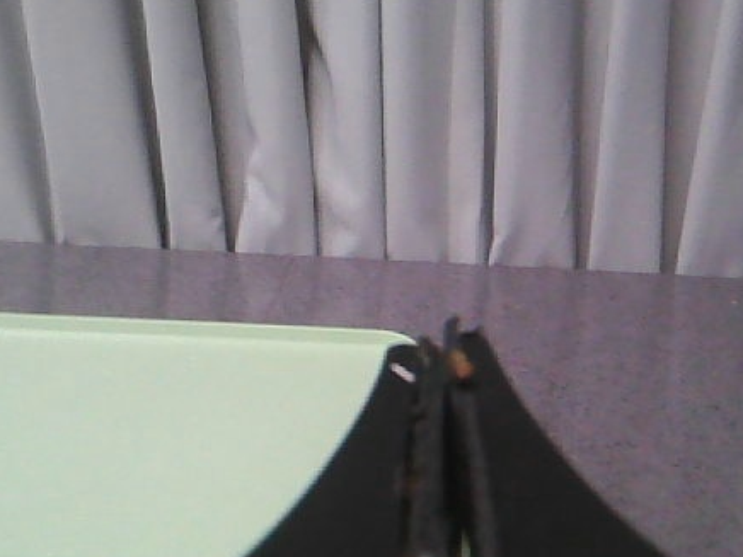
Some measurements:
Operator: Looking at this frame, how far are the fingertips from the tray located at (63, 448), in cm? Roughly is fine.
Robot: 44 centimeters
